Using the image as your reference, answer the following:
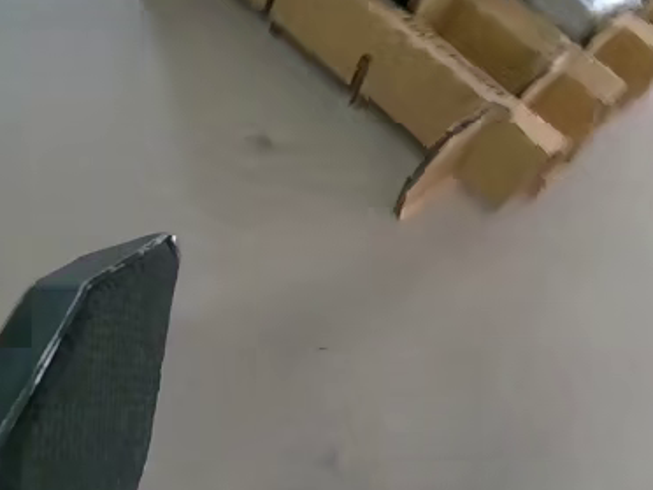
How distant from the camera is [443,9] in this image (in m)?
0.241

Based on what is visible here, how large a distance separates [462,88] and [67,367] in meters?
0.172

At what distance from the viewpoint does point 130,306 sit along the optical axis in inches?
3.38

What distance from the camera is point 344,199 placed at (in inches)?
9.11

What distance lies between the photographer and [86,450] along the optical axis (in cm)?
7.3

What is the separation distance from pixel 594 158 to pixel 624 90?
0.034 metres

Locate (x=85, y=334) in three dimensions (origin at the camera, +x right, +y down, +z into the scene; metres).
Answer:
(-0.025, 0.009, 0.073)

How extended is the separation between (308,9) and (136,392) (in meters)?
0.183

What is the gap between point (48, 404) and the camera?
0.215ft

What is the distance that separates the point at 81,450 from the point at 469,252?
173 mm

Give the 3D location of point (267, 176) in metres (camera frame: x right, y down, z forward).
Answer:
(-0.019, -0.023, 0.229)

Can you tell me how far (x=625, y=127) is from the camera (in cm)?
27.9

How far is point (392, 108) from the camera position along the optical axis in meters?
0.237

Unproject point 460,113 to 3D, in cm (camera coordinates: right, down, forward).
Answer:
(4.3, -4.3, 21.9)

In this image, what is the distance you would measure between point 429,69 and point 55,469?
181mm

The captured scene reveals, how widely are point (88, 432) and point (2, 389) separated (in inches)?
0.49

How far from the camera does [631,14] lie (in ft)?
0.804

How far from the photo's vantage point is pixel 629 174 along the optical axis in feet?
0.869
